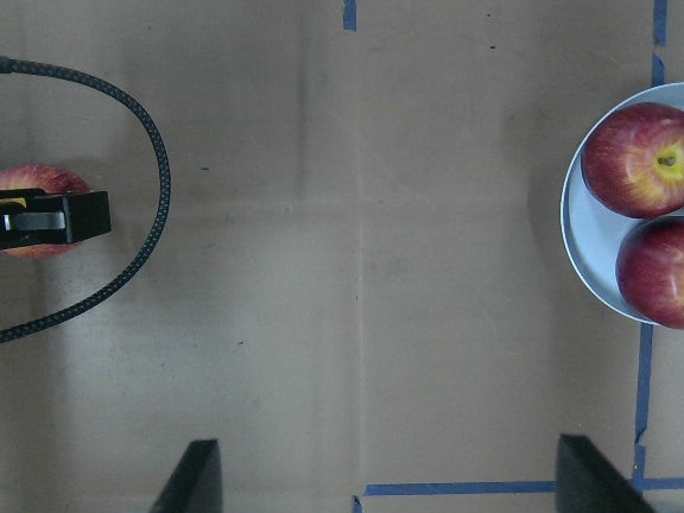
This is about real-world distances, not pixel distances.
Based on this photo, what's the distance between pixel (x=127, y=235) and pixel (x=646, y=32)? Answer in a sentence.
Between pixel (x=127, y=235) and pixel (x=646, y=32), the distance is 43.3 cm.
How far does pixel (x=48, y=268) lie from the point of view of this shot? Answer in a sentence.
In this image, the depth of pixel (x=48, y=268) is roughly 44.2 cm.
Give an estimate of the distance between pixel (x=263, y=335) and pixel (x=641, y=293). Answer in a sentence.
The 3D distance between pixel (x=263, y=335) and pixel (x=641, y=293) comes to 28.6 cm.
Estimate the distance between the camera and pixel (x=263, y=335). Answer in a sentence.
From the lens, pixel (x=263, y=335) is about 44.9 cm away.
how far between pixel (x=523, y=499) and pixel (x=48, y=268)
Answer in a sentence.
Taking depth into account, pixel (x=523, y=499) and pixel (x=48, y=268) are 43.6 cm apart.
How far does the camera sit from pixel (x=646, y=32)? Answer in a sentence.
In this image, the depth of pixel (x=646, y=32) is roughly 41.9 cm.
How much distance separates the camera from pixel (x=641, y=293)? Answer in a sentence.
The distance between the lens and pixel (x=641, y=293) is 39.2 cm.
